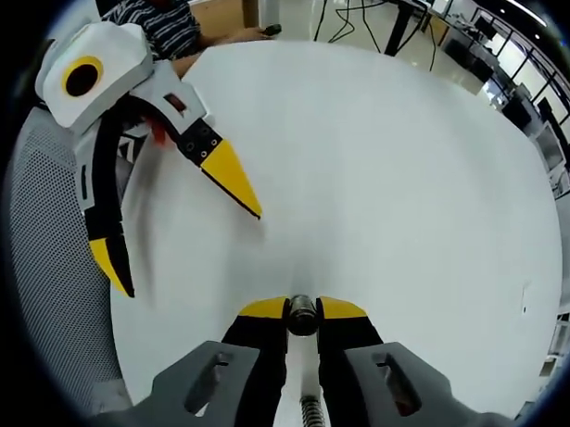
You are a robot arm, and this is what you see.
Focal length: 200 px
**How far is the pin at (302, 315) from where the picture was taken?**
9.1 centimetres.

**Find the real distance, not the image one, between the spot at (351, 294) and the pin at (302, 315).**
6.0 centimetres.

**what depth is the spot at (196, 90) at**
21.3 centimetres.

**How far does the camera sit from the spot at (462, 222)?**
14.8 centimetres.

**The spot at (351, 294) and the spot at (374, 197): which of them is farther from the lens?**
The spot at (374, 197).

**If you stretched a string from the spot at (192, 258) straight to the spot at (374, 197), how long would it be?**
16.2 centimetres.

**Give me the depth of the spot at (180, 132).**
9.7 centimetres.

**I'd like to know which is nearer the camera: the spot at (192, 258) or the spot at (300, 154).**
The spot at (192, 258).

